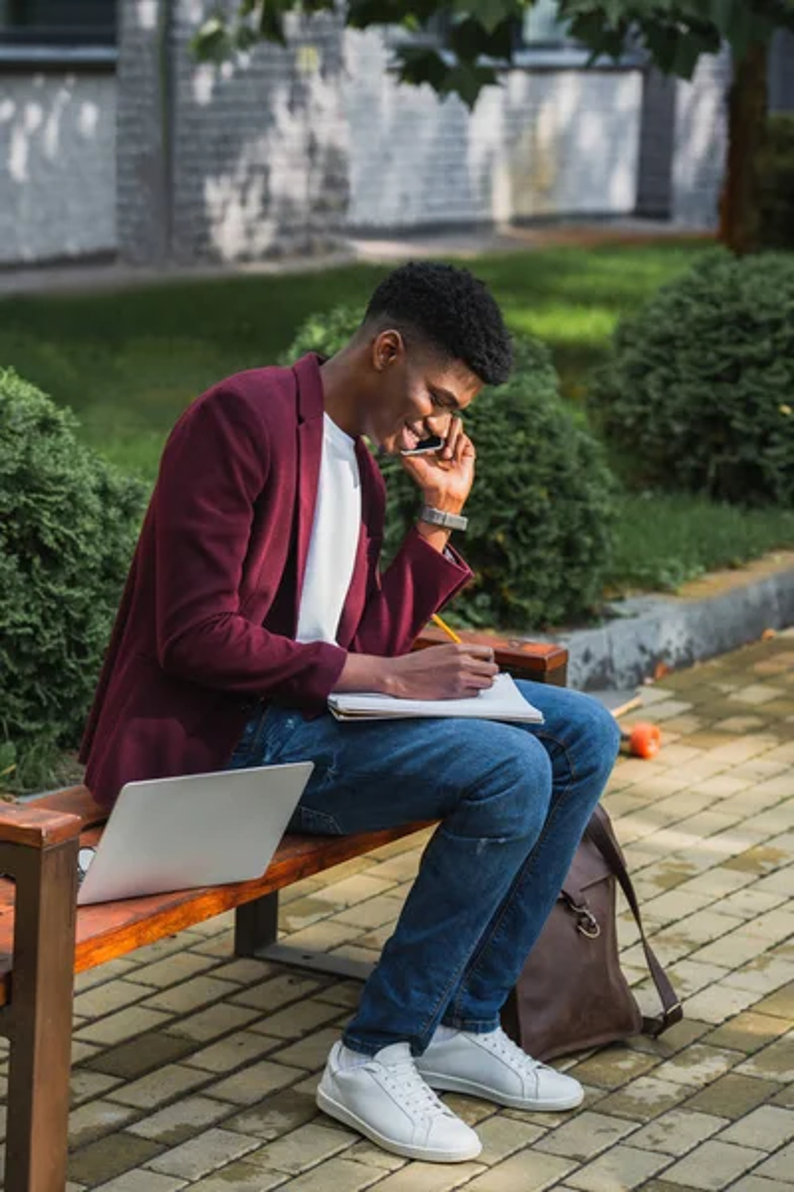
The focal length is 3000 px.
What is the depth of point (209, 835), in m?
4.892
